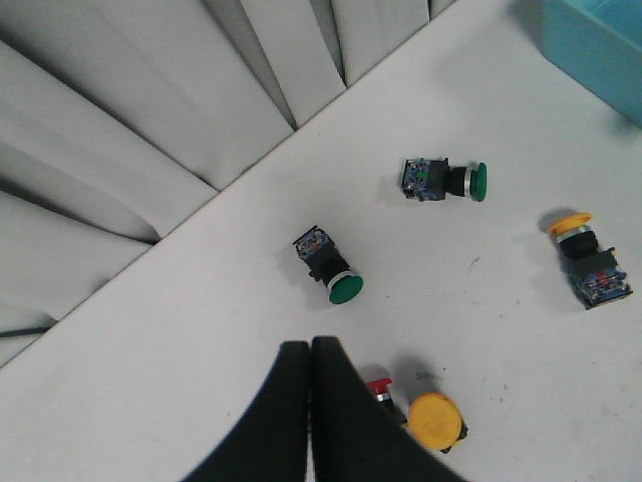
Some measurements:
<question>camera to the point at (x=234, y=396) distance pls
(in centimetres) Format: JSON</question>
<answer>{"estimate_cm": 48.5}</answer>
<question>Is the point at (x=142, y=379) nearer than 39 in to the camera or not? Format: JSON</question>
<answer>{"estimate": true}</answer>
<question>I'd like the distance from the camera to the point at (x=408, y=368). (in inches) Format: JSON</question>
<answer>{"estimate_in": 17.6}</answer>
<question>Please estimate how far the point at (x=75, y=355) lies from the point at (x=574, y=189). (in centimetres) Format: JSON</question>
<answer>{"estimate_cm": 54.3}</answer>
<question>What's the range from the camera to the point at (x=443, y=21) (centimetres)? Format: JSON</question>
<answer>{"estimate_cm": 55.9}</answer>
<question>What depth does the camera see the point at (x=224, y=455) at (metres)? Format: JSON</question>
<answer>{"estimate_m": 0.067}</answer>
